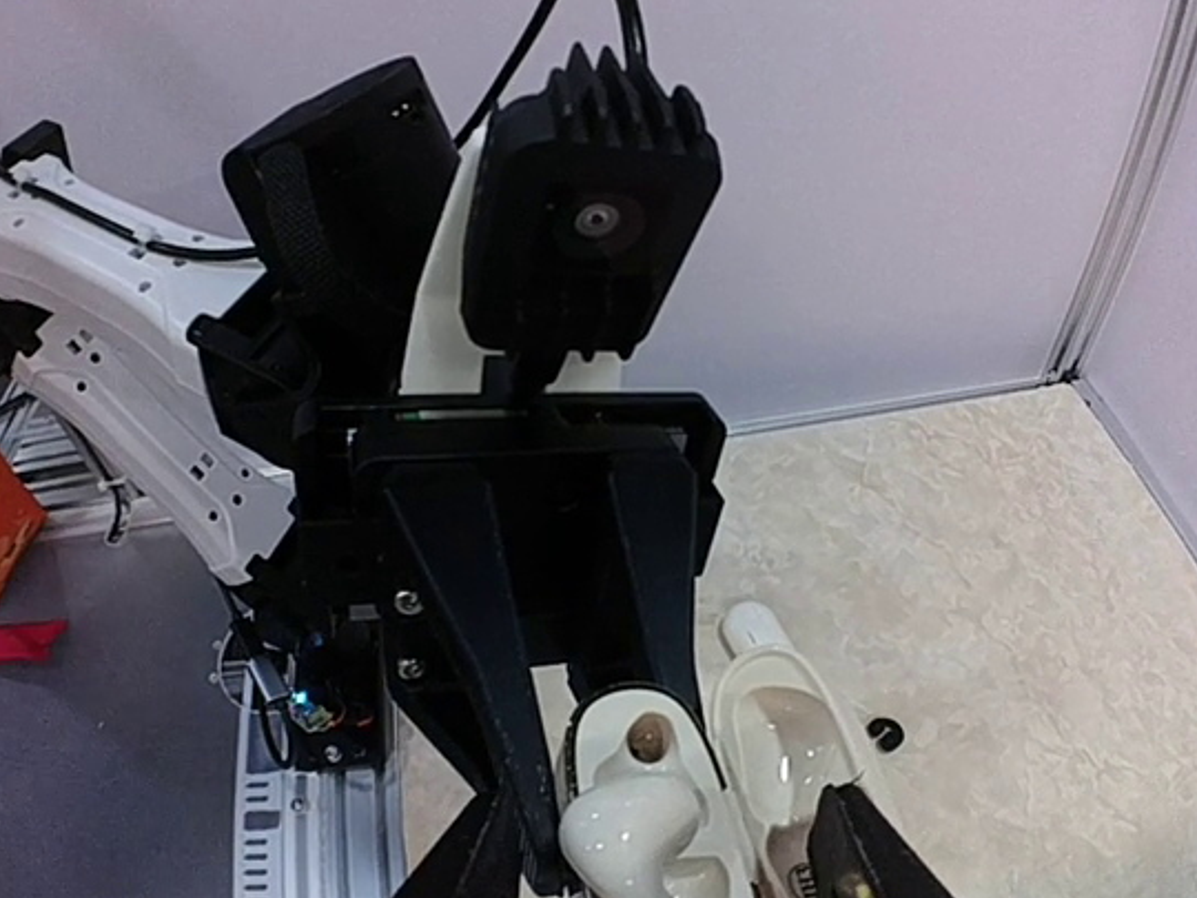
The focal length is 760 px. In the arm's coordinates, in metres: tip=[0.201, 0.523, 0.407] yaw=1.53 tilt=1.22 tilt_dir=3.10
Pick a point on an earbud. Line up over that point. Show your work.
Earbud: pixel (626, 828)
Spot straight below the gripper: (666, 826)
Offset right in the image ≈ -0.005 m
Offset up in the image ≈ -0.002 m
Image right, in the arm's axes = (cos(yaw), sin(yaw)) = (cos(1.53), sin(1.53)) = (0.041, 0.999)
Image up, in the arm's axes = (-sin(yaw), cos(yaw)) = (-0.999, 0.041)
Move = offset right * image right + offset up * image up = -0.005 * (0.041, 0.999) + (-0.002) * (-0.999, 0.041) = (0.002, -0.005) m
Target = tip + move = (0.201, 0.523) + (0.002, -0.005) = (0.203, 0.518) m
Length of the move = sqrt(0.002^2 + (-0.005)^2) = 0.005 m
Lined up already (within 0.02 m)? 0.005 < 0.02, so yes
